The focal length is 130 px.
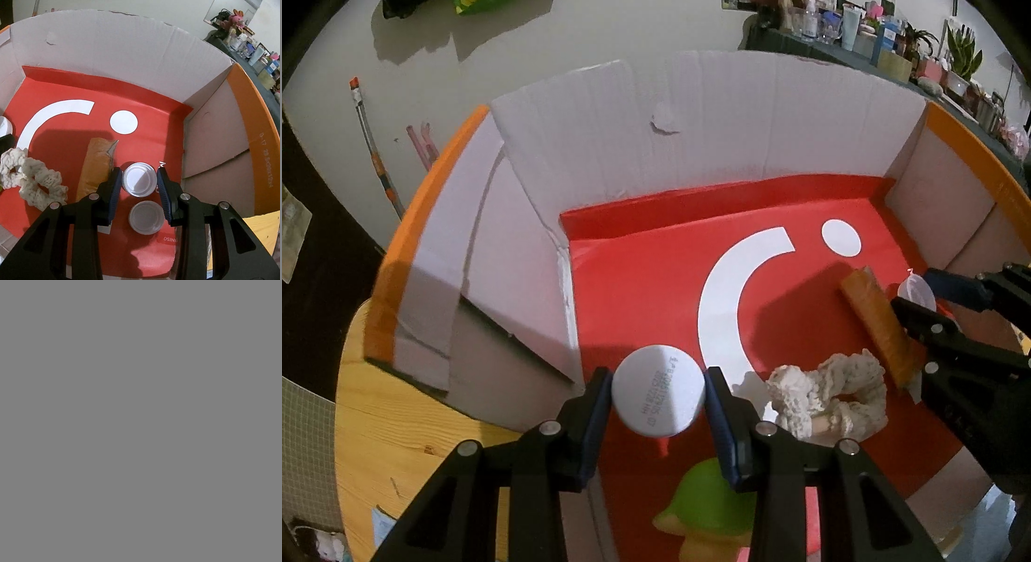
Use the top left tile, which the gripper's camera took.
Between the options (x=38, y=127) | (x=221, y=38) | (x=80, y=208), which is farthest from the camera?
(x=221, y=38)

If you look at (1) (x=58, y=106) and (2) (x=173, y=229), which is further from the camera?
(1) (x=58, y=106)

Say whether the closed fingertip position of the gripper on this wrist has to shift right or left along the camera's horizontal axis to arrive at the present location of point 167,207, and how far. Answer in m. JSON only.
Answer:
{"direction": "right", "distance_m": 0.018}

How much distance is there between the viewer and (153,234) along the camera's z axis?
0.334 ft

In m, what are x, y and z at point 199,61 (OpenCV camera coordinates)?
(0.054, -0.070, 0.095)

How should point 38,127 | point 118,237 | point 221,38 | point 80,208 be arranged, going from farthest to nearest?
point 221,38, point 38,127, point 118,237, point 80,208

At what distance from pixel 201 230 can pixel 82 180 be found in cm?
9.8

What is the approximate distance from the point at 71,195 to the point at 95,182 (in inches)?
1.15

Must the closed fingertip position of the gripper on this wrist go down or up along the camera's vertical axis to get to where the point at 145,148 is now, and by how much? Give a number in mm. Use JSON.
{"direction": "up", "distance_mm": 26}

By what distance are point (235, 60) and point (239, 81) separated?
1.712ft

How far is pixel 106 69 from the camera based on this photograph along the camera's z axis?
0.12 metres

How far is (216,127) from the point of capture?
111 millimetres

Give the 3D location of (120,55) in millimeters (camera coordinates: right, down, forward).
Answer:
(-18, -82, 108)

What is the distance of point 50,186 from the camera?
0.279 feet

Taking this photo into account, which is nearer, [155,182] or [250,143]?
[250,143]

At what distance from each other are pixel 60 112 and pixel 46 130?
0.089 feet

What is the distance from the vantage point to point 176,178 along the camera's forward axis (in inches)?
5.36

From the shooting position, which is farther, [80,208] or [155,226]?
[155,226]

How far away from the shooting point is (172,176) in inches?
5.37

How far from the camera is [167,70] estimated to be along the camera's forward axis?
11.3cm

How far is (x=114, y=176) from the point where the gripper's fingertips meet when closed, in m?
0.04

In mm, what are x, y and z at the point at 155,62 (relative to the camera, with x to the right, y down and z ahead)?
(14, -73, 109)

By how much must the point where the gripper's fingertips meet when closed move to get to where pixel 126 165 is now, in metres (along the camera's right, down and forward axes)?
(-0.013, -0.009, 0.001)

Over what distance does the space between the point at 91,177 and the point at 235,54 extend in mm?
785

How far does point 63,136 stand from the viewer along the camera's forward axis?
0.13 m

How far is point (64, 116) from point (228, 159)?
0.17 meters

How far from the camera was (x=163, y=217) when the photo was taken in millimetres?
104
